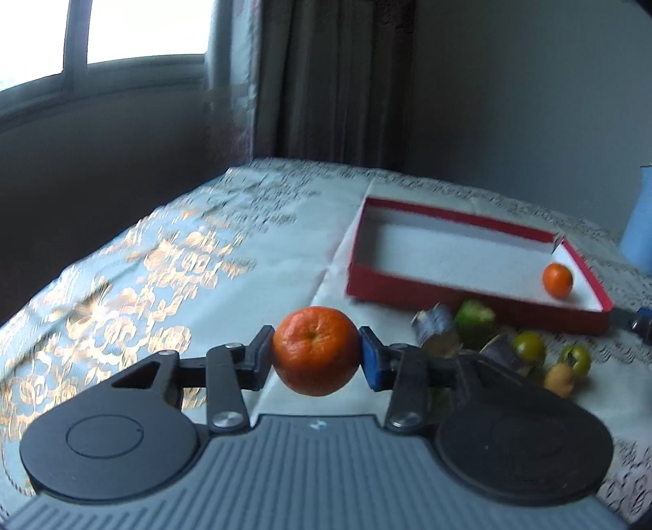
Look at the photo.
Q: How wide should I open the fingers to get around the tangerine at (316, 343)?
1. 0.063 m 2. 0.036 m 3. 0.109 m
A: 2
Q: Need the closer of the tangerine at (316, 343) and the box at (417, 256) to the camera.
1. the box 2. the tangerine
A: 2
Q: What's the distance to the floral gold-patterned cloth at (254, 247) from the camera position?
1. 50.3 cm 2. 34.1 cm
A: 2
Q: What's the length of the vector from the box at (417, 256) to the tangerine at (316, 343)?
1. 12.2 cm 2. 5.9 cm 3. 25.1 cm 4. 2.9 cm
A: 3
